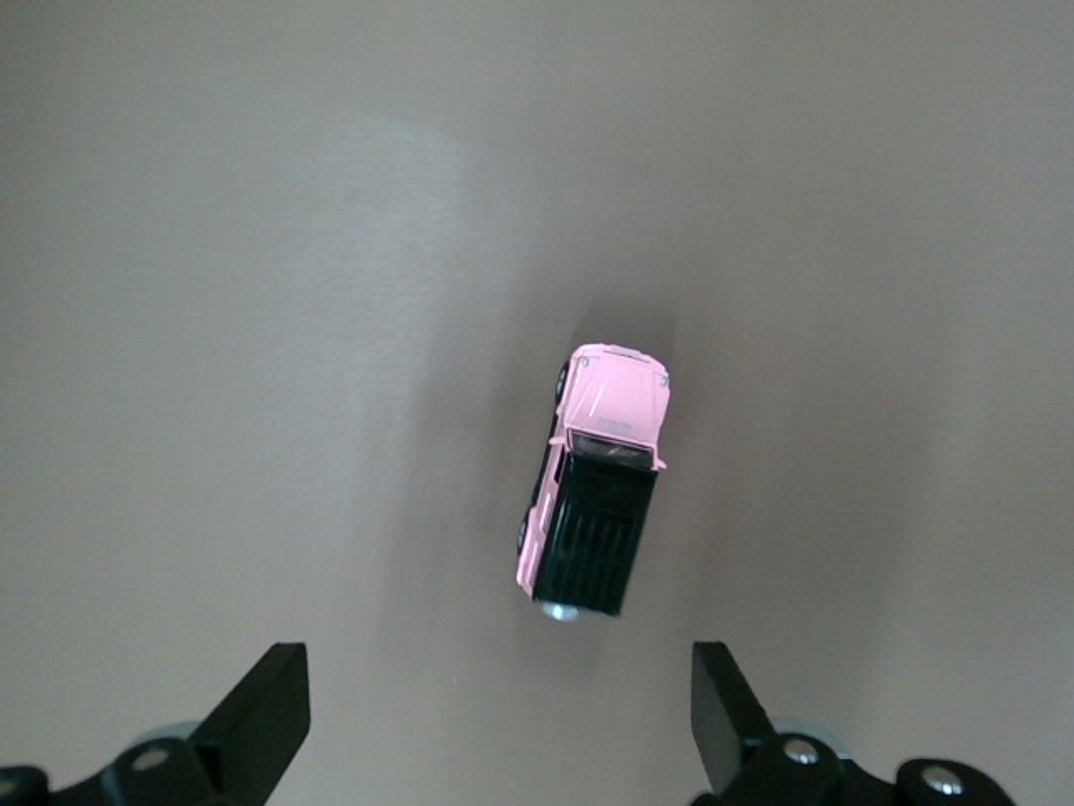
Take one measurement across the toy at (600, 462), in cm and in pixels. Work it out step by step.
Actual size ≈ 13.2 cm
Edge pixels: (560, 620), (630, 350)
Size in the image = √((630 − 560)² + (620 − 350)²) = 279 px
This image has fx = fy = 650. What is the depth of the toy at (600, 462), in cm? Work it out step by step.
Depth = focal length × actual size ÷ size in the image = 650 × 13.2 ÷ 279 = 30.8 cm
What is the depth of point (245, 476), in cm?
32.2
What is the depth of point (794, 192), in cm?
33.6
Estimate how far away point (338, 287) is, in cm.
31.7
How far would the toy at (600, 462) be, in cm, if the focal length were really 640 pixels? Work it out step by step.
Depth = focal length × actual size ÷ size in the image = 640 × 13.2 ÷ 279 = 30.3 cm
